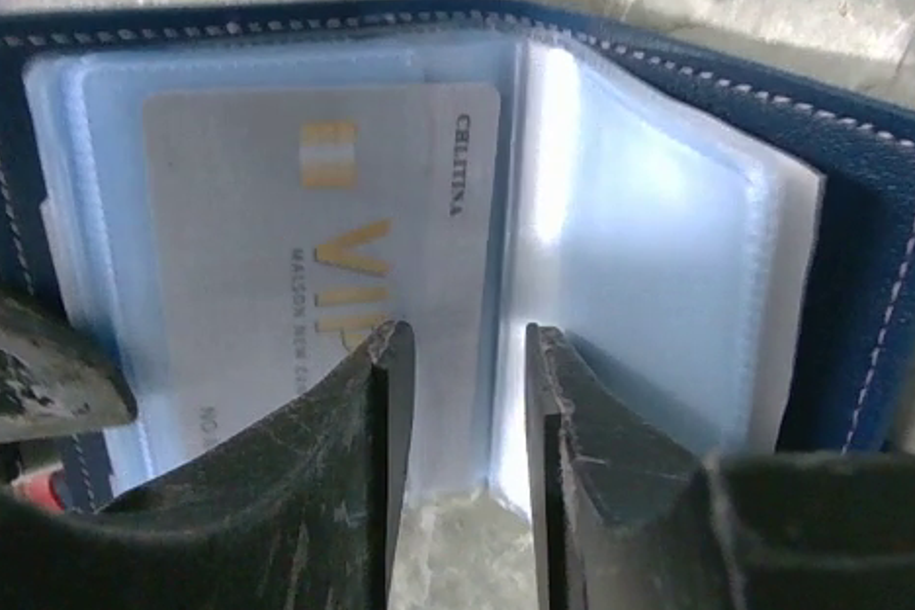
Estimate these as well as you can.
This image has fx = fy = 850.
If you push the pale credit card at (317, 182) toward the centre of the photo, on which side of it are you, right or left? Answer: left
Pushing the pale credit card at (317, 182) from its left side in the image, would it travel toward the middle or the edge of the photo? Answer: the middle
